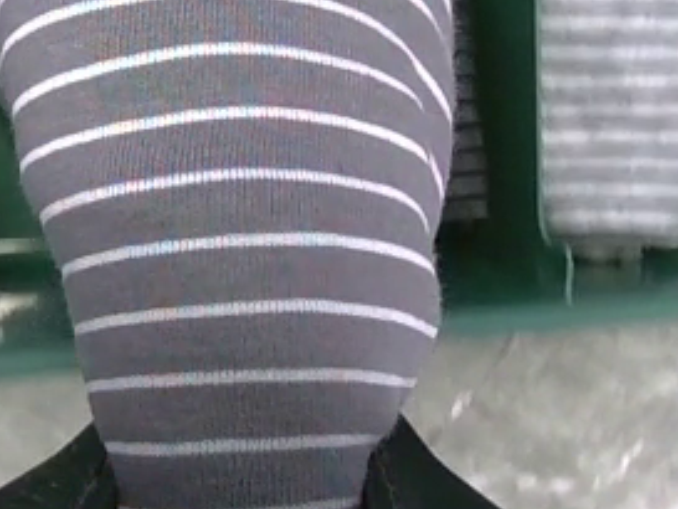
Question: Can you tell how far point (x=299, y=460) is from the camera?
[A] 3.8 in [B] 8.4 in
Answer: A

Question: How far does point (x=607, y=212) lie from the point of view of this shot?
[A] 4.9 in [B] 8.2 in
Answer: B

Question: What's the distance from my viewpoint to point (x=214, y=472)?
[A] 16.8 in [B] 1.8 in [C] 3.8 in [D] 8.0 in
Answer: C

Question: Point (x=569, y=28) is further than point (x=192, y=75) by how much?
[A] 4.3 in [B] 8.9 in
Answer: A

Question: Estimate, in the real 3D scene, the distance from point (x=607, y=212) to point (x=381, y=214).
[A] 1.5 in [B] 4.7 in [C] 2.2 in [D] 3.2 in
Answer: B

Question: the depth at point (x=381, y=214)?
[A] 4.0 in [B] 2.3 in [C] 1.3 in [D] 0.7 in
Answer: A

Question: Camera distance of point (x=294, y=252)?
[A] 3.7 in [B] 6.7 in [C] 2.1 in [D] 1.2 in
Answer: A

